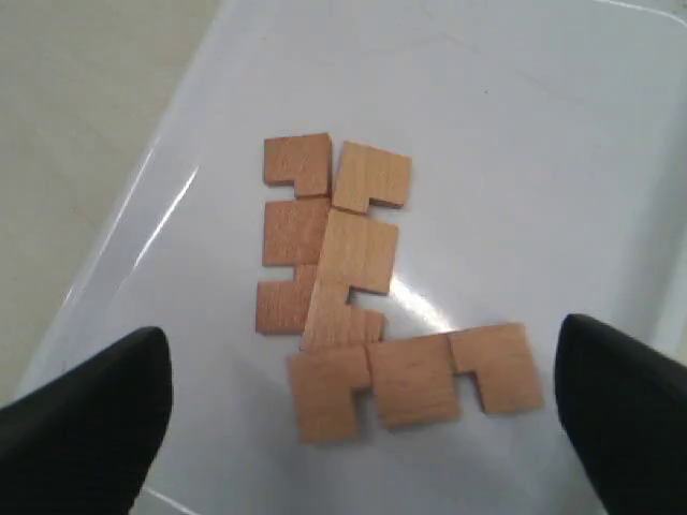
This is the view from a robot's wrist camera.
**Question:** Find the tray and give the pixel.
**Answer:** (537, 162)

